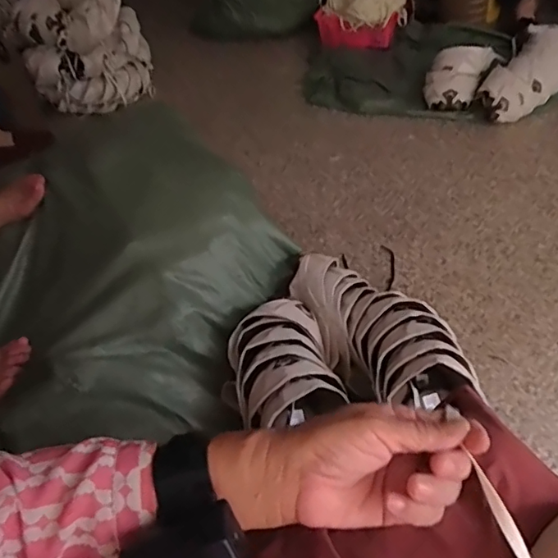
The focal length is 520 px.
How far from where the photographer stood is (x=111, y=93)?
4.920ft

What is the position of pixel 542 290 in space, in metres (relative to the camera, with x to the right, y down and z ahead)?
(0.519, 0.023, 1.031)

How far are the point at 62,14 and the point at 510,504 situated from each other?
142.9cm

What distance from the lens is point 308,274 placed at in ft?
3.035

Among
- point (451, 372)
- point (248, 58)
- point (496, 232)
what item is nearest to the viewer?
point (451, 372)

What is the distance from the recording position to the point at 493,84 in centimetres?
137.4

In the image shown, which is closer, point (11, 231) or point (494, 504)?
point (494, 504)

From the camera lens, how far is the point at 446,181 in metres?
1.277

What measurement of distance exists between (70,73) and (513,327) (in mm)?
1288

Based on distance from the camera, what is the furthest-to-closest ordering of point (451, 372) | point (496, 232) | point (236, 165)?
point (236, 165), point (496, 232), point (451, 372)

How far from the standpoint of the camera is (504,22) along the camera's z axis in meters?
1.651

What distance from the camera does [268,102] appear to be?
1587 mm

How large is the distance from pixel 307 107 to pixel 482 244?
702mm

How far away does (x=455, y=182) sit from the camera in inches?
50.13

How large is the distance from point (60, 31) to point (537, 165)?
4.105ft

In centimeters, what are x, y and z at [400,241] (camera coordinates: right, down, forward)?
(27.3, -8.4, 116.3)

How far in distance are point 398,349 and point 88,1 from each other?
1172mm

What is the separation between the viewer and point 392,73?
1570 mm

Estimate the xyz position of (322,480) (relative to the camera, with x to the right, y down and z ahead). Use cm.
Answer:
(2.7, 12.2, 31.7)

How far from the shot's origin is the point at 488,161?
4.288 feet

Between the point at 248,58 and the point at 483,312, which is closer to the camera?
the point at 483,312

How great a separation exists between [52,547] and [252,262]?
68.2 cm

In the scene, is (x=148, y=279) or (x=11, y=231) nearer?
(x=148, y=279)
